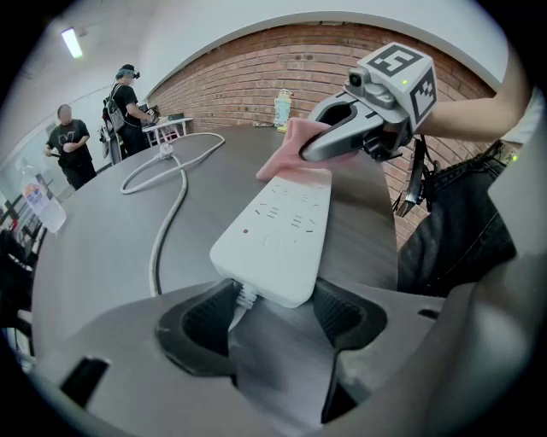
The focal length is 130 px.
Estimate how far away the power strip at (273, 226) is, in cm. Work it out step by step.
Real size ≈ 8.3 cm
Opposite edges: (240, 214), (323, 244)
Size in pixels = sqrt((323 - 240)^2 + (244 - 214)^2) = 88 px
Distance from the camera = focal length * real size / size in pixels = 130 * 8.3 / 88 = 12.3 cm
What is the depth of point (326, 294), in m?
0.07
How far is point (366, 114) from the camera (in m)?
0.10
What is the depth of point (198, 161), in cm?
27.5
